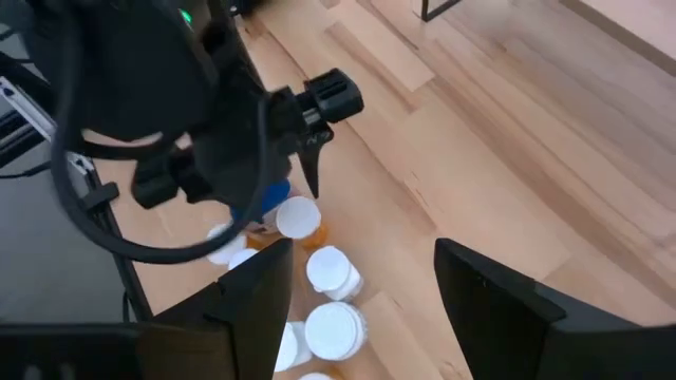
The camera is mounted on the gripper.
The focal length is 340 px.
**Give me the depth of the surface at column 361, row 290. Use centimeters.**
38.2 cm

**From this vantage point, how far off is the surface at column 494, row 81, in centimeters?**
44.7 cm

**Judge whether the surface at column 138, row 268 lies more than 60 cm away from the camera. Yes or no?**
No

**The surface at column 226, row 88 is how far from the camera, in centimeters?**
21.5 cm

